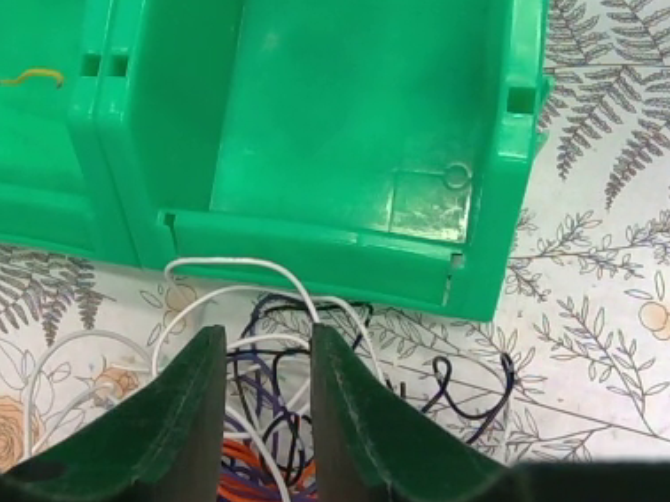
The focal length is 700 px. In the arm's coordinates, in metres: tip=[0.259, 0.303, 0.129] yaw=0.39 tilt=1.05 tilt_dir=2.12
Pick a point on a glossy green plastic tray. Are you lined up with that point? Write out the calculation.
Glossy green plastic tray: pixel (286, 15)
Going straight down, the gripper lands at: (350, 352)
Gap right in the image ≈ -0.022 m
Gap up in the image ≈ 0.130 m
Image right, in the arm's axes = (cos(yaw), sin(yaw)) = (cos(0.39), sin(0.39)) = (0.925, 0.380)
Image up, in the arm's axes = (-sin(yaw), cos(yaw)) = (-0.380, 0.925)
Move = gap right × image right + gap up × image up = -0.022 × (0.925, 0.380) + 0.130 × (-0.380, 0.925) = (-0.070, 0.112) m
Target = tip + move = (0.259, 0.303) + (-0.070, 0.112) = (0.189, 0.415) m
Length of the move = √((-0.070)² + 0.112²) = 0.132 m
Lined up (within 0.02 m)? 0.132 ≥ 0.02, so no
